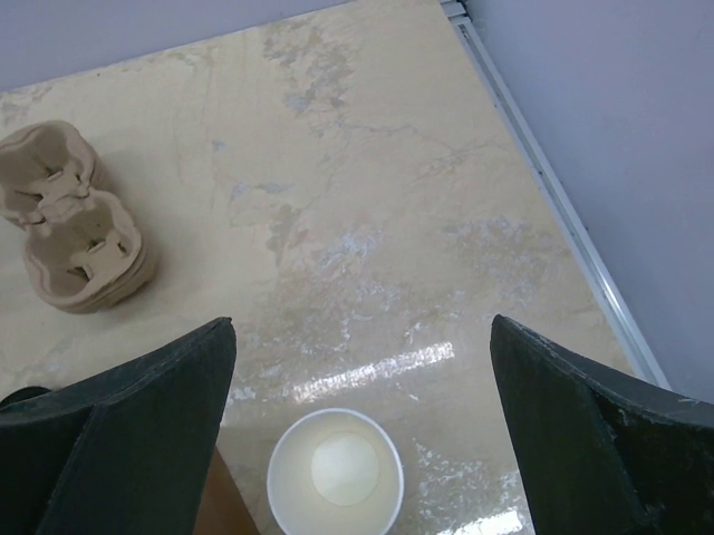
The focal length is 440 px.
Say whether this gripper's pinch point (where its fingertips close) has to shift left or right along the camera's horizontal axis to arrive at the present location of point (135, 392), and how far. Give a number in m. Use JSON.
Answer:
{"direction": "left", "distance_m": 0.043}

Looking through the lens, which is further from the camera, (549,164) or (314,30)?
(314,30)

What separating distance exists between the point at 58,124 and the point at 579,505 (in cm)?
56.1

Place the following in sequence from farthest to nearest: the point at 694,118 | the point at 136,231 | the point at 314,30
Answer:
the point at 314,30 → the point at 136,231 → the point at 694,118

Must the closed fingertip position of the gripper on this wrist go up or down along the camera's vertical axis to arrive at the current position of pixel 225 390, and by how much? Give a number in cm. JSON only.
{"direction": "down", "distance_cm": 1.9}

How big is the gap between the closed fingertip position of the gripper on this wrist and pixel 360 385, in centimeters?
29.0

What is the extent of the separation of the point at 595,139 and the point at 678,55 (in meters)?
0.123

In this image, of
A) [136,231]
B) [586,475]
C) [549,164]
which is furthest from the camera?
[549,164]

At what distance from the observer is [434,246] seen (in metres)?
0.473

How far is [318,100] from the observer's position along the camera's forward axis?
1.795 feet

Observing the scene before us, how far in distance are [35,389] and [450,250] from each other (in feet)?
1.430

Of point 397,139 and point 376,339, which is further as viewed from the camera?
point 397,139

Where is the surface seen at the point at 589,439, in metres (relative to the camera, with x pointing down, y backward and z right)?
(0.032, -0.083, 0.043)

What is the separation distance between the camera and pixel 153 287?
467 mm

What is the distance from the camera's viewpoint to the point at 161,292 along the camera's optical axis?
1.526ft

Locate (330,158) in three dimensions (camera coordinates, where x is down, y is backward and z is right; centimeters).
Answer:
(-13.6, -51.6, -4.1)

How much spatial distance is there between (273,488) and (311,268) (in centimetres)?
23.7

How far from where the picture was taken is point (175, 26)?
22.26 inches

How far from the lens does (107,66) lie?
581 millimetres

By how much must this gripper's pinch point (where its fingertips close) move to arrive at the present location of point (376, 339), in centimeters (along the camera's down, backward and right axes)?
(4.7, -29.1, 1.2)

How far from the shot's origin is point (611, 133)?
1.432 ft

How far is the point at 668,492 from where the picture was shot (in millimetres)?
62

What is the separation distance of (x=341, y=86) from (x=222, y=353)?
0.495 metres

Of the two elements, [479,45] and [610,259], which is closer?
[610,259]

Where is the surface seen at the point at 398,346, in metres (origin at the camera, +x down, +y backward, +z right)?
(0.071, -0.437, 0.033)

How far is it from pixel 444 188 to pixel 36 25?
523 millimetres

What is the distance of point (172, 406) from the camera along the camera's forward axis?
10.0 cm
